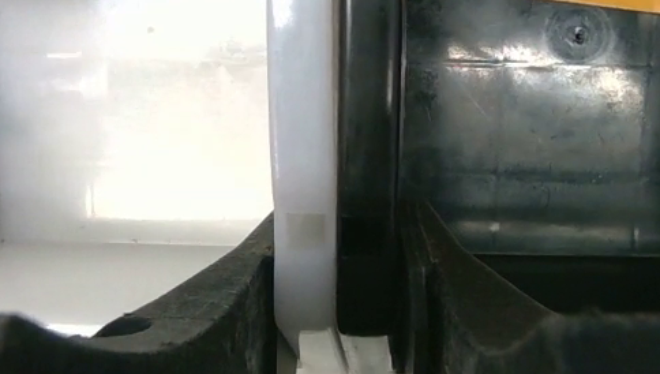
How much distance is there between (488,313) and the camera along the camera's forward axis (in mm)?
78

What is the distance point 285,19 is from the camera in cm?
9.1

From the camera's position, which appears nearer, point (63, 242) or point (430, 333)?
point (430, 333)

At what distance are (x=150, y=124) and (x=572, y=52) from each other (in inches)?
5.31

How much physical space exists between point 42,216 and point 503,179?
0.15m

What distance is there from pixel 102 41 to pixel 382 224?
124mm

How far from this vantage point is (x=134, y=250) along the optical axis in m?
0.20

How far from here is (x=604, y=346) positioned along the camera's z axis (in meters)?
0.03

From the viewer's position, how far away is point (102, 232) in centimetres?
20.6

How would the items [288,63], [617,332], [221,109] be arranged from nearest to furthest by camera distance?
[617,332]
[288,63]
[221,109]

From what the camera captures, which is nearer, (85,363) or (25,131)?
(85,363)

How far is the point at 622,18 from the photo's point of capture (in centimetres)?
16.8

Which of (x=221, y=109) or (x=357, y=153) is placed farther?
(x=221, y=109)

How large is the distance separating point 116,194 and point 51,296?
0.04 metres

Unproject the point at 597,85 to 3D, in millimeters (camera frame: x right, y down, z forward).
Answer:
(83, -32, 175)

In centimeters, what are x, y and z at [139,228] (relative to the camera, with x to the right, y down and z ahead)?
(-6.3, 1.3, 20.5)

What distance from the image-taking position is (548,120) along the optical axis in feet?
0.59

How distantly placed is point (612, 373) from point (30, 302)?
19.6 centimetres

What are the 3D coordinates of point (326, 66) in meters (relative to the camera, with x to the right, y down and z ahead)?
(0.000, -0.019, 0.093)

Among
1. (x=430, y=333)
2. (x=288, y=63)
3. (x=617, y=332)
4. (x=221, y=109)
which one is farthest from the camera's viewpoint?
(x=221, y=109)

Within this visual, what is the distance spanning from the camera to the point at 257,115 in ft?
0.62

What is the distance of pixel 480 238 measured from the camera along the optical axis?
0.19m

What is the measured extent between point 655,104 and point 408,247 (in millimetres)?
117
